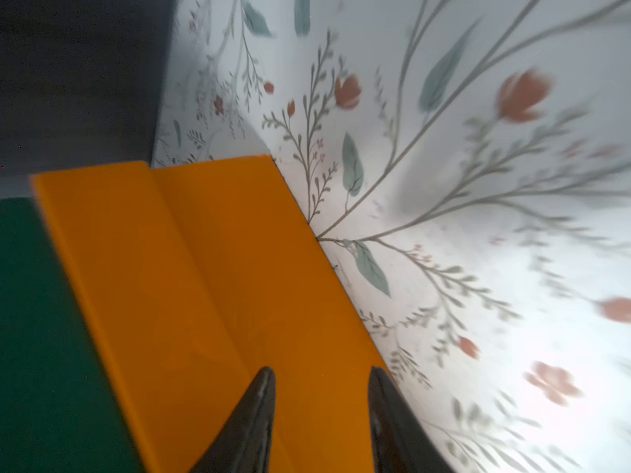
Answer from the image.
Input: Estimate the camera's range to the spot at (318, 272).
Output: Approx. 0.166 metres
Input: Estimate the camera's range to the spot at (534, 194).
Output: Approx. 0.092 metres
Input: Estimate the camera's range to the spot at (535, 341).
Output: Approx. 0.105 metres
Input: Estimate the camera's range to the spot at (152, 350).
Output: Approx. 0.105 metres
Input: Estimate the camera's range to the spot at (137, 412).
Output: Approx. 0.096 metres
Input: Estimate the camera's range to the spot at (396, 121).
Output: Approx. 0.120 metres
